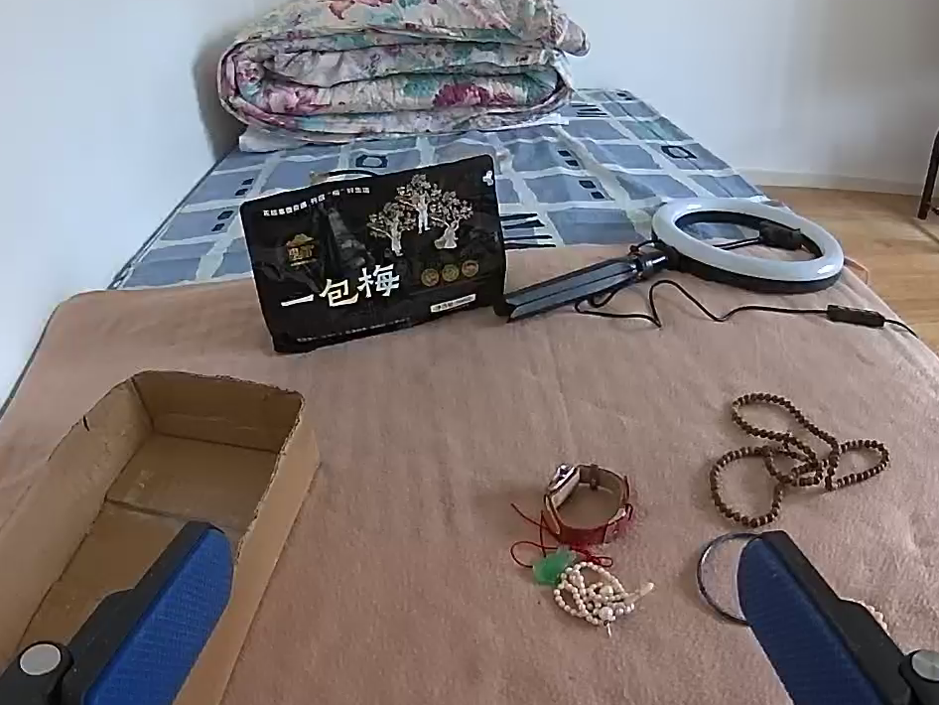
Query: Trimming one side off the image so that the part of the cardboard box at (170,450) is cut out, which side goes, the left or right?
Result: Left.
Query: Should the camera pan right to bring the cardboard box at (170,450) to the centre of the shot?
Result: No.
